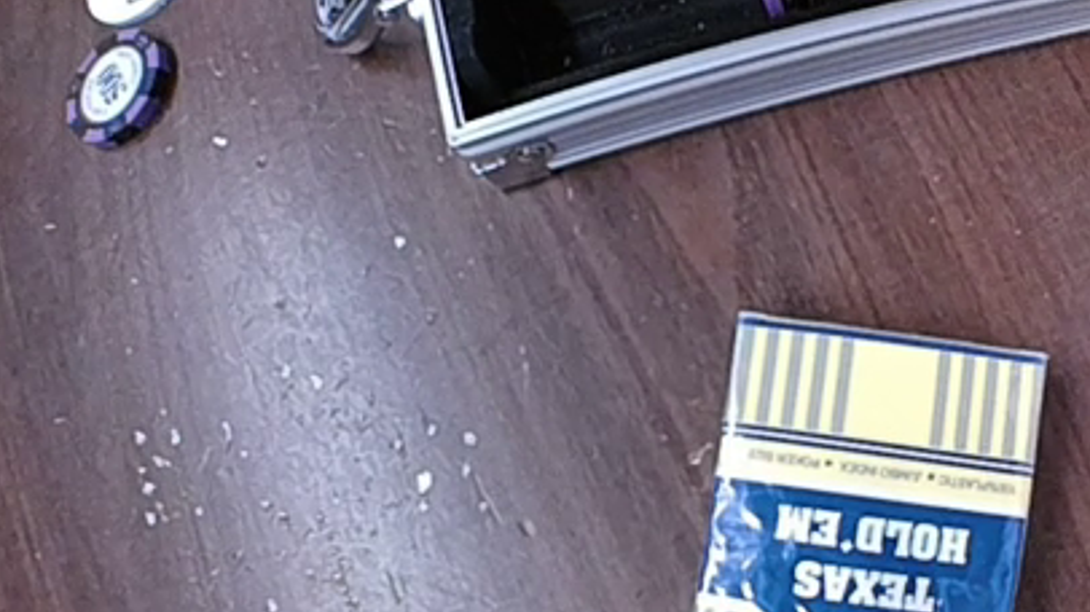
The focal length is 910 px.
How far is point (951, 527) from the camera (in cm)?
17.4
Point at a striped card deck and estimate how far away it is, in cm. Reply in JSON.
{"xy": [876, 454], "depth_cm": 17.8}
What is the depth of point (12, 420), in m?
0.24
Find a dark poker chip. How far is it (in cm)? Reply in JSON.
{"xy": [124, 84], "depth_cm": 24.4}
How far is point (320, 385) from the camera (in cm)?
22.5
